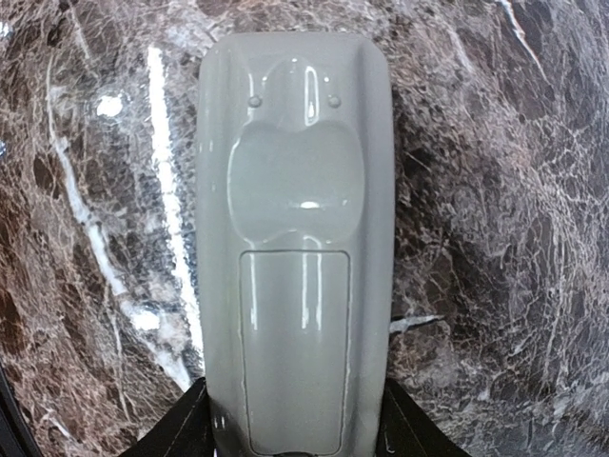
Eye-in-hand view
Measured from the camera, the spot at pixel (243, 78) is 6.8 centimetres away.
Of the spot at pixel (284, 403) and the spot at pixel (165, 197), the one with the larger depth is the spot at pixel (165, 197).
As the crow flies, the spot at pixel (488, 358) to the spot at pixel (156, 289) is 11.4 centimetres.
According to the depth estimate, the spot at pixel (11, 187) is 9.1 centimetres from the camera.
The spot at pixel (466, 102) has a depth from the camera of 8.9 centimetres.
